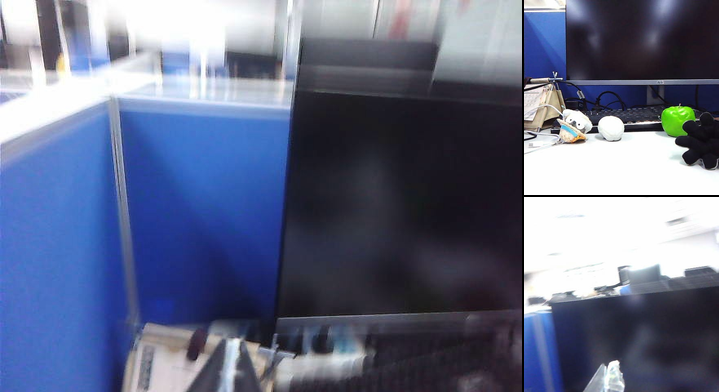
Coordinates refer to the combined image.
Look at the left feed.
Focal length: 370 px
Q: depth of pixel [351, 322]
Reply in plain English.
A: In camera coordinates, pixel [351, 322] has a depth of 548 mm.
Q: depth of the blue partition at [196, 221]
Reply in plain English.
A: In camera coordinates, the blue partition at [196, 221] has a depth of 623 mm.
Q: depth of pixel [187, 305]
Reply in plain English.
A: In camera coordinates, pixel [187, 305] has a depth of 684 mm.
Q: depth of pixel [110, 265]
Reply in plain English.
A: In camera coordinates, pixel [110, 265] has a depth of 531 mm.
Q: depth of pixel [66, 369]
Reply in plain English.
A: In camera coordinates, pixel [66, 369] has a depth of 390 mm.
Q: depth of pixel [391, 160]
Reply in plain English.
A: In camera coordinates, pixel [391, 160] has a depth of 461 mm.
